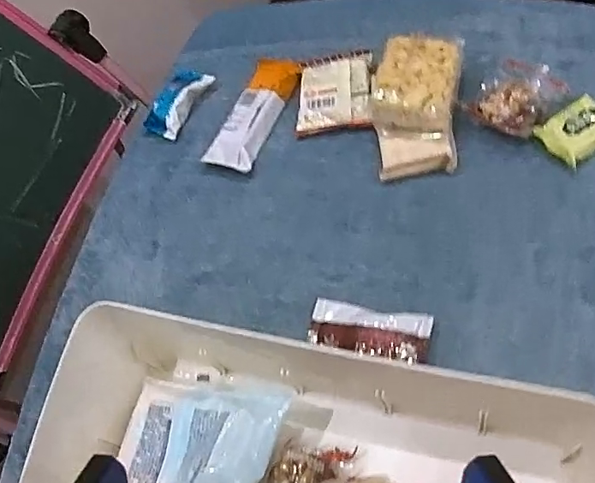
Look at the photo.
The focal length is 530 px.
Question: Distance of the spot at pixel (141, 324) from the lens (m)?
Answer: It's roughly 0.317 metres from the lens.

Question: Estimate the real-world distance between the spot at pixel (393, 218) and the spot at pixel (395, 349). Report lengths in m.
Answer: Roughly 0.103 metres.

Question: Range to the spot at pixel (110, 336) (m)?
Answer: Maybe 0.330 metres.

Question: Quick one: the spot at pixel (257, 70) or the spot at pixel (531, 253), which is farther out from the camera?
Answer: My answer is the spot at pixel (257, 70).

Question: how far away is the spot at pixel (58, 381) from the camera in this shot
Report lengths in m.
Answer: Close to 0.295 metres.

